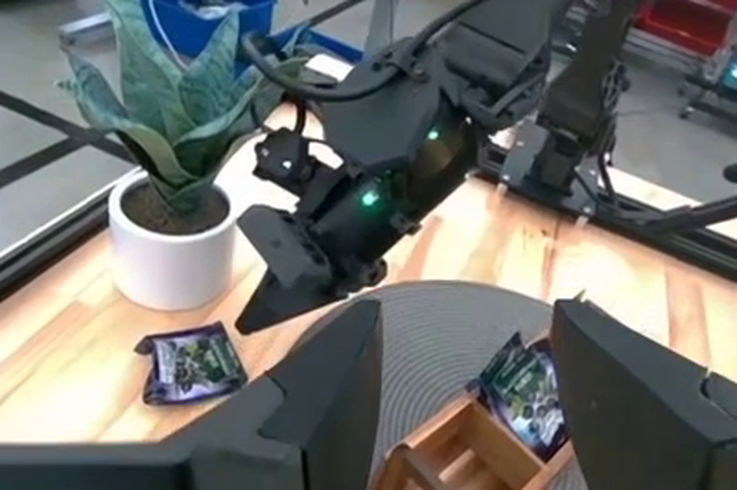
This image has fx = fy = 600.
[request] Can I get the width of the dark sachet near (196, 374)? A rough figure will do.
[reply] ~64 millimeters.
